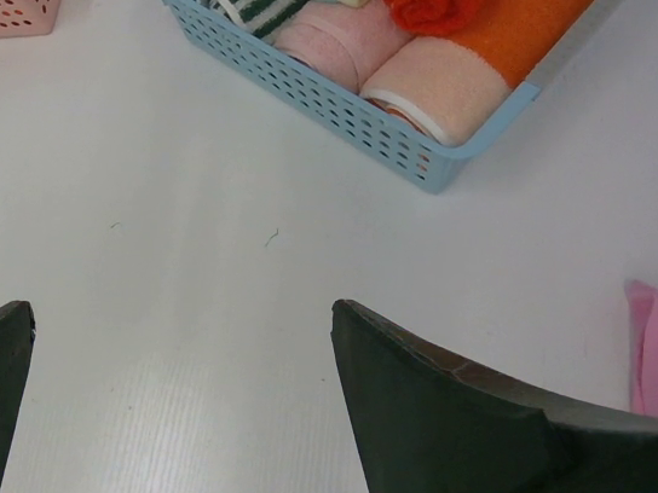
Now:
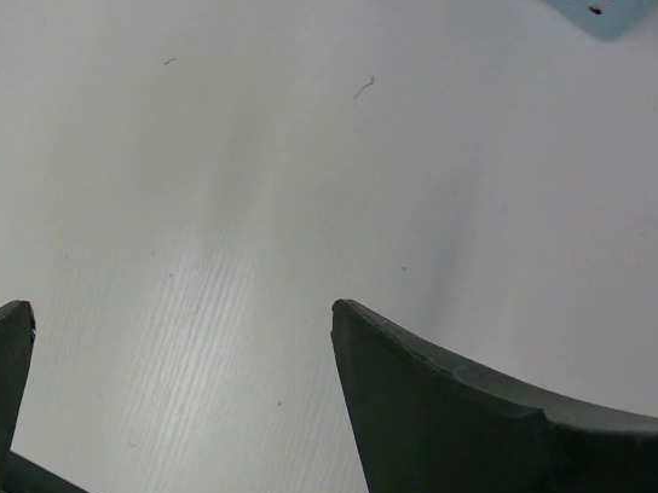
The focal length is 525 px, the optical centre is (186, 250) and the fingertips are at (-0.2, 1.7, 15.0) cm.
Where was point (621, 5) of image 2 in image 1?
[434, 175]
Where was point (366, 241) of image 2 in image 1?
[290, 359]
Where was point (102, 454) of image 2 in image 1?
out of view
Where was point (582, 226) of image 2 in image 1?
[447, 332]
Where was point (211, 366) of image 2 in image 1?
[172, 488]
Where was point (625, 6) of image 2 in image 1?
[437, 176]
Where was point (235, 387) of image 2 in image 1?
out of view
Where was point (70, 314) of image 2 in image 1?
[40, 454]
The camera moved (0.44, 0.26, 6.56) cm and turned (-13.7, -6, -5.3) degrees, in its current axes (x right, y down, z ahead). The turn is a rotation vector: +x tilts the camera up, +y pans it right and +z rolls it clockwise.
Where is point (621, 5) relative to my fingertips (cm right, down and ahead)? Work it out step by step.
Match in image 1: (434, 175)
Lens distortion: small
Without the rotation = (434, 175) rotated by (13.7, 6, 5.3) degrees = (537, 61)
Shift in x = 537 − 621 = -84 px
Pixels from centre = 537 − 186 = 351 px
Depth = (focal length × move right − pixels from centre × move ahead) / shift = (525 × 0.44 − 351 × 6.56) / (-84) = (231 − 2302.56) / (-84) = -2071.56 / (-84) = 24.7 cm
Right of the camera ≈ 20.7 cm
Down from the camera ≈ -11.7 cm
From the fingertips = (right, down, depth) − fingertips = (20.7, -11.7, 24.7) − (-0.2, 1.7, 15.0) = (20.9, -13.4, 9.7) cm
Between the fingers? no
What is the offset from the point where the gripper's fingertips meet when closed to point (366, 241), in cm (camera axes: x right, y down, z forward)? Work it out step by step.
Match in image 1: (290, 359)
Lens distortion: small
Without the rotation = (290, 359) rotated by (13.7, 6, 5.3) degrees = (341, 245)
Shift in x = 341 − 366 = -25 px
Pixels from centre = 341 − 186 = 155 px
Depth = (focal length × move right − pixels from centre × move ahead) / shift = (525 × 0.44 − 155 × 6.56) / (-25) = (231 − 1016.8) / (-25) = -785.8 / (-25) = 31.4 cm
Right of the camera = (x − centre x) × depth / focal length = (366 − 186) × 31.4 / 525 = 10.8 cm
Down from the camera = (y − centre y) × depth / focal length = (241 − 250) × 31.4 / 525 = -0.5 cm
From the fingertips = (right, down, depth) − fingertips = (10.8, -0.5, 31.4) − (-0.2, 1.7, 15.0) = (11.0, -2.2, 16.4) cm
Between the fingers? no
